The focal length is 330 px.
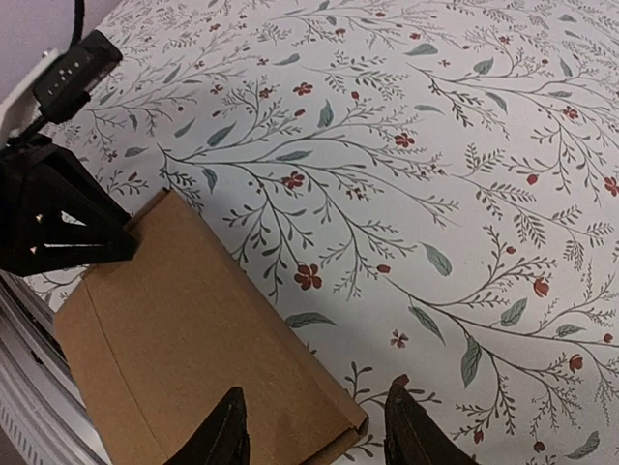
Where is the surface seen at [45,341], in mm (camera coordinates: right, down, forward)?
(-258, 108, 237)

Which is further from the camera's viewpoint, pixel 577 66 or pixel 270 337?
pixel 577 66

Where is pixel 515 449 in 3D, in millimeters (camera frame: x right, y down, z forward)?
(122, 131, 141)

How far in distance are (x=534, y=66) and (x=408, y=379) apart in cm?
29.8

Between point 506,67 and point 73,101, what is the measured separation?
0.340 m

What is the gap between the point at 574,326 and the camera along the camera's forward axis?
0.521ft

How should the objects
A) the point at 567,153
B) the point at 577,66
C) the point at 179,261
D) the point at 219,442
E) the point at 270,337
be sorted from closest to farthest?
the point at 219,442
the point at 270,337
the point at 179,261
the point at 567,153
the point at 577,66

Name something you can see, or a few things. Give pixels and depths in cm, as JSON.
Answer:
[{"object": "box", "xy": [193, 339], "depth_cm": 15.3}]

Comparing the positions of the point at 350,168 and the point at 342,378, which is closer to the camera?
the point at 342,378

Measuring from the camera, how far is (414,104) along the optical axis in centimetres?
24.6

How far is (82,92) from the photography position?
14.1 cm

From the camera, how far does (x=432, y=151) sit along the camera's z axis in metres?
0.227

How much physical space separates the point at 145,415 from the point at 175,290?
72mm

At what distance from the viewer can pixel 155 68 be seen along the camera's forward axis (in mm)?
352

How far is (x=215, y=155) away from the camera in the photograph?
26.7 cm

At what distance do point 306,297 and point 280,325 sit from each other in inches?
1.76

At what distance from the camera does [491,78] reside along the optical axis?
0.242 metres

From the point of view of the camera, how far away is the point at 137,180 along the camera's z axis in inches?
10.97
